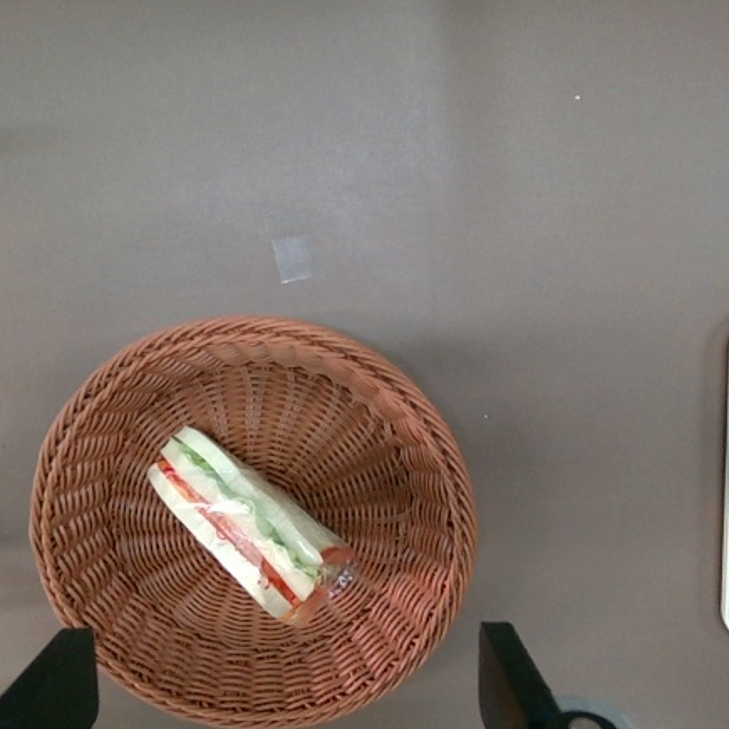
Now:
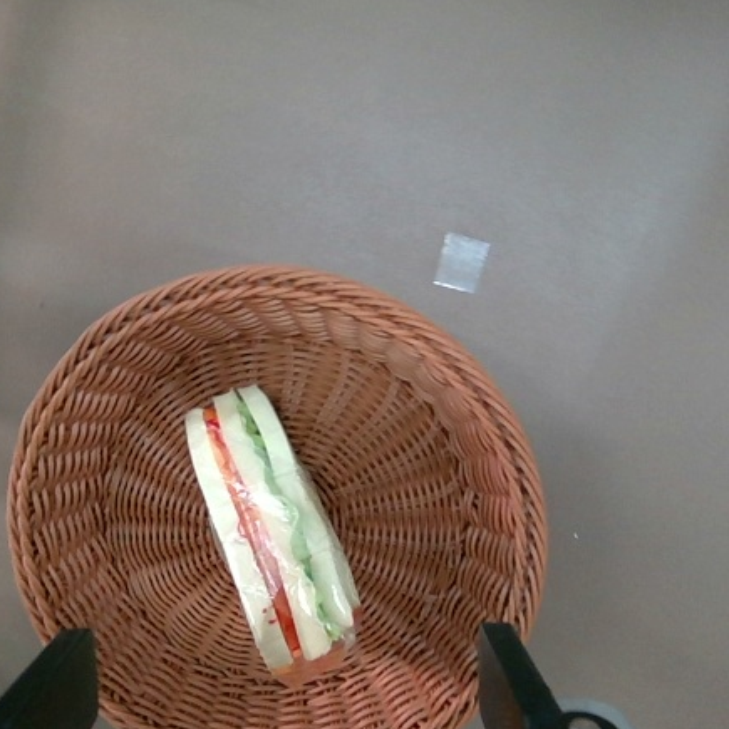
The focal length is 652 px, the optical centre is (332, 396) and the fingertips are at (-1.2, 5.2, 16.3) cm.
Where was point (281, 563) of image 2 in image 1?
[256, 544]
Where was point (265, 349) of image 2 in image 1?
[183, 395]
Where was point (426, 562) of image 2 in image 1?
[382, 491]
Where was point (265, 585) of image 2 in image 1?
[252, 564]
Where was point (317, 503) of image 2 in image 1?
[269, 489]
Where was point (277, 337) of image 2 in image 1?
[186, 382]
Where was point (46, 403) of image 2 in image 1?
[39, 515]
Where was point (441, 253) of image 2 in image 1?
[276, 259]
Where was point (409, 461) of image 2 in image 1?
[330, 424]
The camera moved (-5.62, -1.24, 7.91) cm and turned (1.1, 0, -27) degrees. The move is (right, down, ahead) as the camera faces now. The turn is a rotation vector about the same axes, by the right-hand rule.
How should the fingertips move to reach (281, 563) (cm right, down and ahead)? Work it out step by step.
In image 1: (256, 544)
Lens distortion: small
With the camera's turn undone = (256, 544) rotated by (-1.1, 0, 27) degrees = (194, 506)
Disparity in x = 194 - 281 = -87 px
Pixels from centre = 194 - 332 = -138 px
Depth = (focal length · move right - pixels from centre · move ahead) / disparity = (652 · (-5.62) - (-138) · 7.91) / (-87) = (-3664.24 - (-1091.58)) / (-87) = -2572.66 / (-87) = 29.6 cm
Right of the camera = (x - centre x) · depth / focal length = (281 - 332) · 29.6 / 652 = -2.3 cm
Down from the camera = (y - centre y) · depth / focal length = (563 - 396) · 29.6 / 652 = 7.6 cm
From the fingertips = (right, down, depth) - fingertips = (-2.3, 7.6, 29.6) - (-1.2, 5.2, 16.3) = (-1.1, 2.4, 13.3) cm
Between the fingers? no
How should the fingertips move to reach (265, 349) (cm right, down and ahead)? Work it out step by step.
In image 1: (183, 395)
Lens distortion: small
With the camera's turn undone = (183, 395) rotated by (-1.1, 0, 27) degrees = (197, 340)
Disparity in x = 197 - 265 = -68 px
Pixels from centre = 197 - 332 = -135 px
Depth = (focal length · move right - pixels from centre · move ahead) / disparity = (652 · (-5.62) - (-135) · 7.91) / (-68) = (-3664.24 - (-1067.85)) / (-68) = -2596.39 / (-68) = 38.2 cm
Right of the camera = (x - centre x) · depth / focal length = (265 - 332) · 38.2 / 652 = -3.9 cm
Down from the camera = (y - centre y) · depth / focal length = (349 - 396) · 38.2 / 652 = -2.8 cm
From the fingertips = (right, down, depth) - fingertips = (-3.9, -2.8, 38.2) - (-1.2, 5.2, 16.3) = (-2.7, -8.0, 21.9) cm
Between the fingers? no
